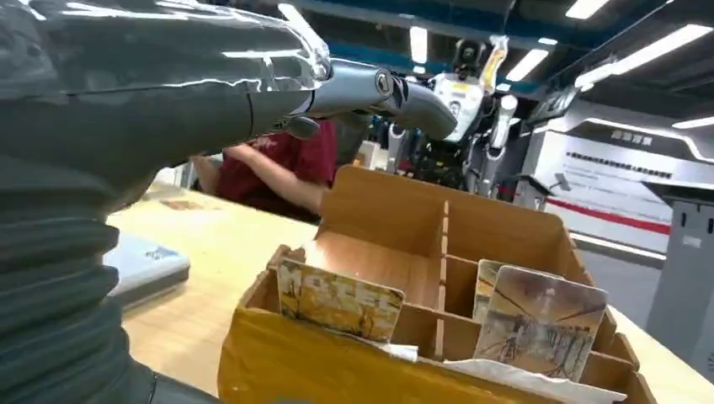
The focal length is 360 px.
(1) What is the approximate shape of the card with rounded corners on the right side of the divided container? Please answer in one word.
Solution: Square
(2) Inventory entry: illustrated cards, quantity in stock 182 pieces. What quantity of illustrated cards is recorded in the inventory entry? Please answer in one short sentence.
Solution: The recorded quantity is 182 pieces.
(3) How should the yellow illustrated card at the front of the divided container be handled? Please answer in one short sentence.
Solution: It should be held gently by its edges and lifted straight up to avoid bending it.
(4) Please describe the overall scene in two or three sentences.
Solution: A brown divided container holding several illustrated cards rests on a light wooden table, with a dark robotic arm extending in from the left. Behind the table, a person in a dark red shirt is partly visible, along with robotic equipment. The room has bright strip lights on a dark ceiling and a white wall panel with a red stripe on the right.
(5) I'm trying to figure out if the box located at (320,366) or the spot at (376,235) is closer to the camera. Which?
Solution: the box located at (320,366)
